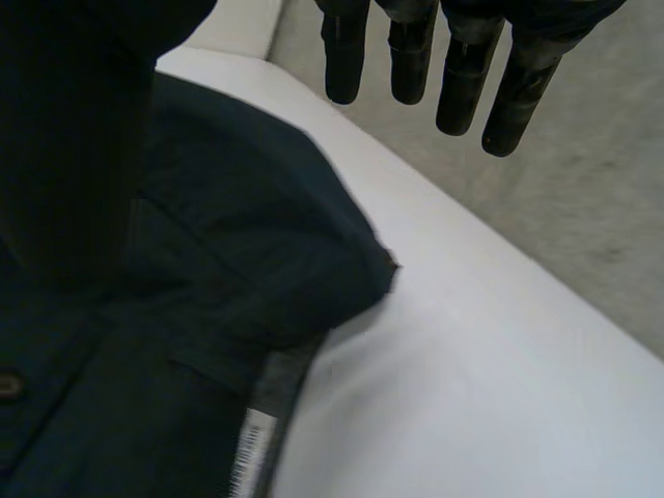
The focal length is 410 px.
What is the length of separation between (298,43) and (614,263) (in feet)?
2.351

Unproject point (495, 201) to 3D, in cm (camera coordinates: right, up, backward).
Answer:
(26.6, 7.0, -64.9)

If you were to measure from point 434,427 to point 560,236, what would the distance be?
0.421m

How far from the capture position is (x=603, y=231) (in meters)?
0.557

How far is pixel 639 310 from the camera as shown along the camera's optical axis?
545 mm

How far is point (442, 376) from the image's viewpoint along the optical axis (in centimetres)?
34.1

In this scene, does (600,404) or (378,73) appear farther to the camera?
(378,73)

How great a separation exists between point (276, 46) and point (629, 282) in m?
0.809

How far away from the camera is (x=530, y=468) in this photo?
308mm

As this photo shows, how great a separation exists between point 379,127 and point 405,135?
0.059 m

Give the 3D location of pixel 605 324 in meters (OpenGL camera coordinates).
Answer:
(0.380, -0.108, -0.555)

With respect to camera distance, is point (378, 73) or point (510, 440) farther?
point (378, 73)

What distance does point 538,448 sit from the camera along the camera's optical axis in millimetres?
326

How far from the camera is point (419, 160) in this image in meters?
0.726

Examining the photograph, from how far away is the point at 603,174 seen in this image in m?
0.545

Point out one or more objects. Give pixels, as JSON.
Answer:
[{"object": "shorts", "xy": [167, 311]}]

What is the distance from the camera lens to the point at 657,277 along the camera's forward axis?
1.727 ft

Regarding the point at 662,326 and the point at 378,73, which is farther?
the point at 378,73
